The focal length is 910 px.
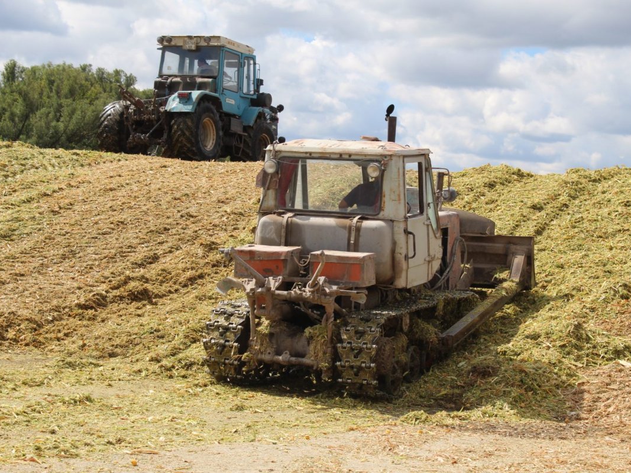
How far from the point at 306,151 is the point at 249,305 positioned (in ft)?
5.97

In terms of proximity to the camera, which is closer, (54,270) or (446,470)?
(446,470)

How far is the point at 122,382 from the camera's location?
9309 millimetres

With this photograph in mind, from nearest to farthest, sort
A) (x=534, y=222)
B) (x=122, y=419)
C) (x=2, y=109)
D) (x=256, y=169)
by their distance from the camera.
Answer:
(x=122, y=419), (x=534, y=222), (x=256, y=169), (x=2, y=109)

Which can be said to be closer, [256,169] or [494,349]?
[494,349]

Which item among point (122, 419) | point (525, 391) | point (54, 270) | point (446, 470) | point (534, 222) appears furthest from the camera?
point (534, 222)

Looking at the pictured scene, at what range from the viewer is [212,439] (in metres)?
7.04

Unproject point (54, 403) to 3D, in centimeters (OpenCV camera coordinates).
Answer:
(-226, 144, 787)

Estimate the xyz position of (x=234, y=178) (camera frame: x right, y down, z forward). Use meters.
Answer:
(-1.61, -1.15, 18.18)

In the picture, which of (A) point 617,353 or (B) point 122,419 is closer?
(B) point 122,419

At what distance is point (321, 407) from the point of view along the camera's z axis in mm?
8548

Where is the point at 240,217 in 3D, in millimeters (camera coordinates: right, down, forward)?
(-1301, -333, 15827)

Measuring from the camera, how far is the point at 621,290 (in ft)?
40.1

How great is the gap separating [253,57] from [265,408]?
1674 cm

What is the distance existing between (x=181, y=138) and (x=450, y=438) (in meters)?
14.8

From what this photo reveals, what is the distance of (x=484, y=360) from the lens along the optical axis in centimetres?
993

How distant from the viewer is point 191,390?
29.6ft

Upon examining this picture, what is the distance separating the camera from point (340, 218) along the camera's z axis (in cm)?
946

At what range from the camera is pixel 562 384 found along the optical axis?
933 centimetres

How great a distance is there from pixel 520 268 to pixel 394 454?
22.1 ft

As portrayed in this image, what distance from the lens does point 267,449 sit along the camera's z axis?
6.77 metres

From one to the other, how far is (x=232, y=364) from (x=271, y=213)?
171 centimetres

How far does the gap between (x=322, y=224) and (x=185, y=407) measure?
2.34m
